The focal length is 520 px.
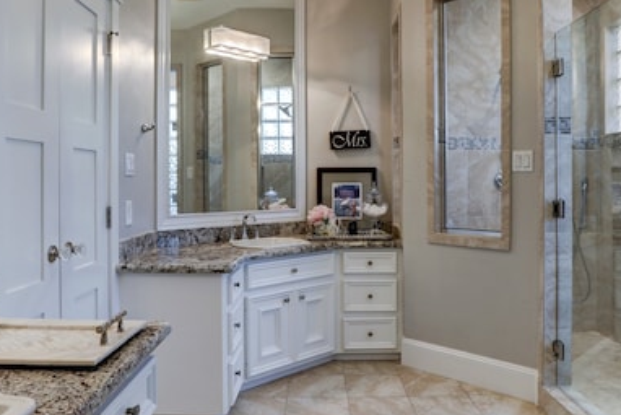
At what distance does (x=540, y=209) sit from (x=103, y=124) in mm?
2166

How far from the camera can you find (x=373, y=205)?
145 inches

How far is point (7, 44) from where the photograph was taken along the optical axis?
1586 mm

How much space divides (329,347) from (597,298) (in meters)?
1.61

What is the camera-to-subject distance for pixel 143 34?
2.75 meters

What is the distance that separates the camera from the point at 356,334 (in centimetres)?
341

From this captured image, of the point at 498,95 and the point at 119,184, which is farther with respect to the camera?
the point at 498,95

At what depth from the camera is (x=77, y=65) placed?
81.0 inches

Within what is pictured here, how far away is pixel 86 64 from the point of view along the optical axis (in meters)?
2.14

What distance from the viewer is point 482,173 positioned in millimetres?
3045

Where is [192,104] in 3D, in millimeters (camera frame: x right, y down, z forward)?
(-723, -633, 3167)

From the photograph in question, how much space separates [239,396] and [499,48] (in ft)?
7.91

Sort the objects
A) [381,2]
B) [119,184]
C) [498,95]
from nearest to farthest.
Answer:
[119,184], [498,95], [381,2]

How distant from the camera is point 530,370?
2.80 m

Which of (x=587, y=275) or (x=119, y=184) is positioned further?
(x=587, y=275)

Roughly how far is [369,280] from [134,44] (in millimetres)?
1975

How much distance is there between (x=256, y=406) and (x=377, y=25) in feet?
8.79

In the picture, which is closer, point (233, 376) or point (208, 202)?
point (233, 376)

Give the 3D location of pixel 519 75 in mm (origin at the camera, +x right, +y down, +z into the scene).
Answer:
(1121, -710, 2748)

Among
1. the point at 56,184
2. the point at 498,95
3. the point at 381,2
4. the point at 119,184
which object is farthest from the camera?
the point at 381,2

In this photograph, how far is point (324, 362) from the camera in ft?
11.1

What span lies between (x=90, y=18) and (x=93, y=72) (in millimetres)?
222

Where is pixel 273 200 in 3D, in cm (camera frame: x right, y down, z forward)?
(-25, -5, 363)
